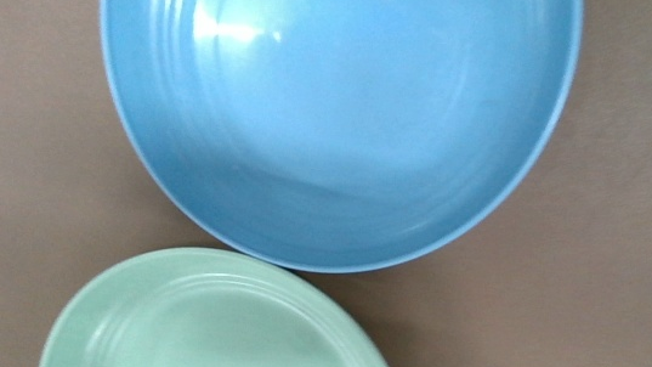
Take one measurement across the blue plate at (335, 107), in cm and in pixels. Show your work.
Actual size ≈ 19.1 cm
Opposite edges: (119, 112), (560, 112)
Apparent size = 560 - 119 = 441 px
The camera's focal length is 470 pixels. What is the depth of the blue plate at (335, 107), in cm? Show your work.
Depth = focal length × actual size / apparent size = 470 × 19.1 / 441 = 20.4 cm
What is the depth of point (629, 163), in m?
0.21
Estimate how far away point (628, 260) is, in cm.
21.4
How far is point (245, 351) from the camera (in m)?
0.25
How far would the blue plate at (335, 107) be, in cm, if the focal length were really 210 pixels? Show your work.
Depth = focal length × actual size / apparent size = 210 × 19.1 / 441 = 9.1 cm
